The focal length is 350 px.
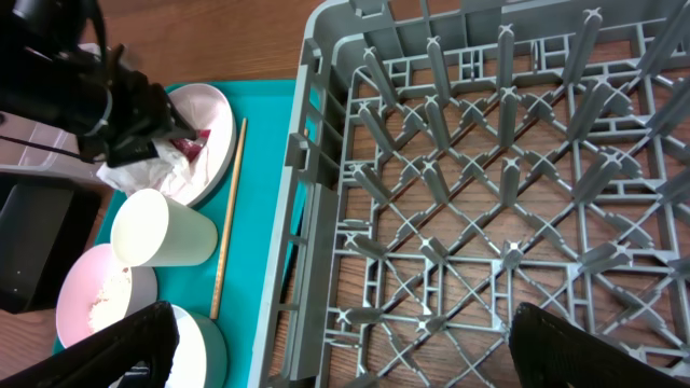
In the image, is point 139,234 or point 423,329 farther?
point 139,234

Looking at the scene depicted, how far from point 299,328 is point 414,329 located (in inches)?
3.77

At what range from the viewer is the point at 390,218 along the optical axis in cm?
33.0

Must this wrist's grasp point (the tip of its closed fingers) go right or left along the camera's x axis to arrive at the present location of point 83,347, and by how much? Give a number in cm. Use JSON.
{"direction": "left", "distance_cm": 4.9}

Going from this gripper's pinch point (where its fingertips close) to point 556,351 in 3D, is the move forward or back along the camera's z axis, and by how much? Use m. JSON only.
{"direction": "back", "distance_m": 0.020}

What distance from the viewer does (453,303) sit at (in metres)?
0.284

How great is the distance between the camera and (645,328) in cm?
23.2

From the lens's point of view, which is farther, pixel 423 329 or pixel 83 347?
pixel 423 329

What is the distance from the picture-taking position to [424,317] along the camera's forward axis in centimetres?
27.0

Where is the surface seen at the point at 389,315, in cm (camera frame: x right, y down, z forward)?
(4.1, 10.5, 29.9)

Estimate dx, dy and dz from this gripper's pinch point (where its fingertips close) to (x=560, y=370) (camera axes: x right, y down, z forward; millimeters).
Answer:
(48, 4, -19)

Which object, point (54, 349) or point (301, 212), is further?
point (54, 349)

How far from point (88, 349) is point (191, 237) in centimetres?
31.3

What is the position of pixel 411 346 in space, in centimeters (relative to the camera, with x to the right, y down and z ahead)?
(5.6, 12.5, 28.2)

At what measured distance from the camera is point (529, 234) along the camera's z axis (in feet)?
0.918

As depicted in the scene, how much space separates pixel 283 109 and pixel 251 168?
0.084 m

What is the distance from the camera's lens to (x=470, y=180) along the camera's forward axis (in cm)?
31.1

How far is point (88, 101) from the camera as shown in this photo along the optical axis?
0.319m

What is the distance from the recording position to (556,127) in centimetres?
29.2

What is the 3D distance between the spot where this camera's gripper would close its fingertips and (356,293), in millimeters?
233

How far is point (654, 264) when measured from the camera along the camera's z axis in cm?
24.0

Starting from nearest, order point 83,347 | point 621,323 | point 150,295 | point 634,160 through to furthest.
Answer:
point 83,347 → point 621,323 → point 634,160 → point 150,295

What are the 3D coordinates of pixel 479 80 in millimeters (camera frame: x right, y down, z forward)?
(129, -105, 327)

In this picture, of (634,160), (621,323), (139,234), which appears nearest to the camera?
(621,323)

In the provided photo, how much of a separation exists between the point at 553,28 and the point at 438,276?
238 mm

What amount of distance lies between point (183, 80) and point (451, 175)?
43.4 centimetres

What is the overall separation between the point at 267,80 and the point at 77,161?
0.272 m
